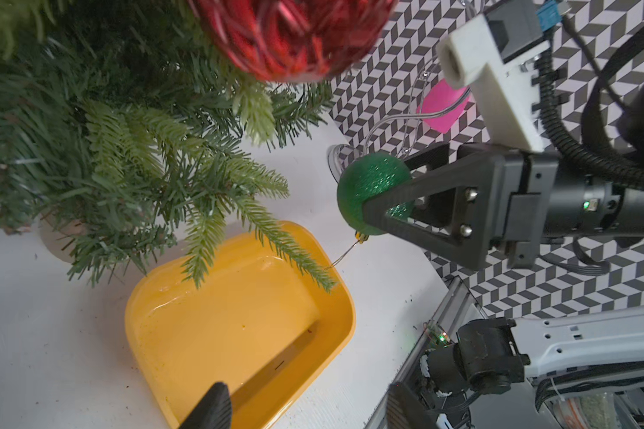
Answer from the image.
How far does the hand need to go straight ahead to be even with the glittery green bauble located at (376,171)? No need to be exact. 13 centimeters
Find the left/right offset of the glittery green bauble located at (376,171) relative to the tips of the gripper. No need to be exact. 6 centimeters to the right
